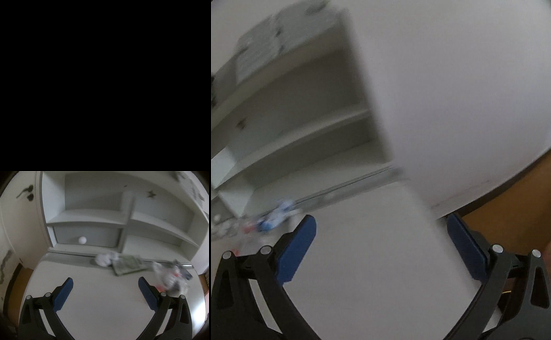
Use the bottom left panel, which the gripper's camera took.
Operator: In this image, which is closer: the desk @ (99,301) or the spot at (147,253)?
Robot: The desk @ (99,301)
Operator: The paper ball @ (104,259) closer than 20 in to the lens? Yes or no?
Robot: Yes
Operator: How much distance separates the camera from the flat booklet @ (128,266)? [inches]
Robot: Approx. 9.0 in
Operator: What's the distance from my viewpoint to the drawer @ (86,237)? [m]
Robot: Approx. 0.260 m
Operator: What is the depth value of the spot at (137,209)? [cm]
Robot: Approx. 28.7 cm
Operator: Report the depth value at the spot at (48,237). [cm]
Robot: Approx. 25.1 cm
